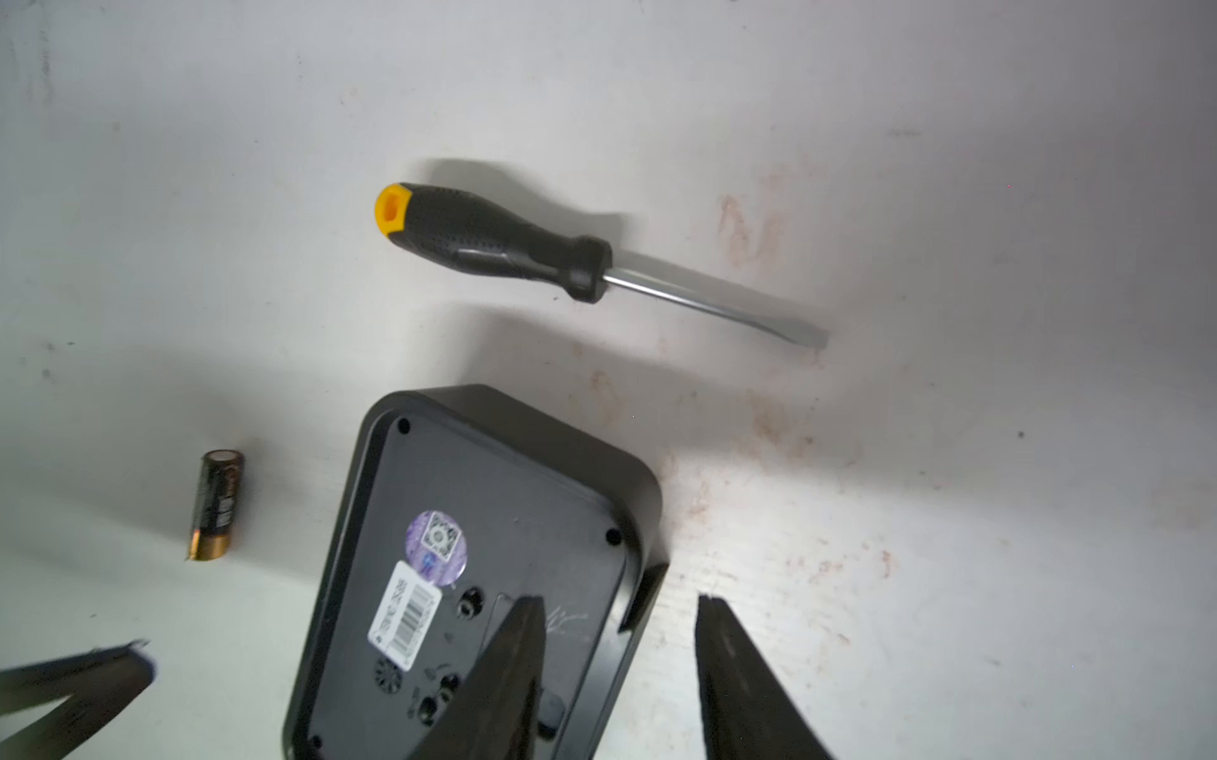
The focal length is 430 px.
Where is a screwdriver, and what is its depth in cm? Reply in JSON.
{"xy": [441, 223], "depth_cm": 14.3}
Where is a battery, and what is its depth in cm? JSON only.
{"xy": [222, 463], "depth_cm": 19.5}
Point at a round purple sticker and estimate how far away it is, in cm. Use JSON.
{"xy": [437, 552], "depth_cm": 13.8}
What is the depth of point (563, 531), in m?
0.126
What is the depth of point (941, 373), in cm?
13.0
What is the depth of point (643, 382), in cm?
15.4
